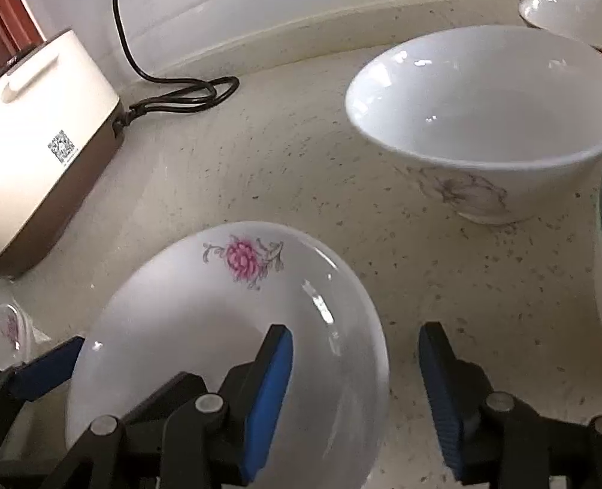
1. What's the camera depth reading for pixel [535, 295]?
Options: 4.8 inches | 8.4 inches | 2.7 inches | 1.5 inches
4.8 inches
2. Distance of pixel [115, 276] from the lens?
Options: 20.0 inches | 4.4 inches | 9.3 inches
9.3 inches
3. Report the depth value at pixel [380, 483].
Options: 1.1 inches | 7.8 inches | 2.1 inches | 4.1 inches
4.1 inches
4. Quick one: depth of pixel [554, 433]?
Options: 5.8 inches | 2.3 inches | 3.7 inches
2.3 inches
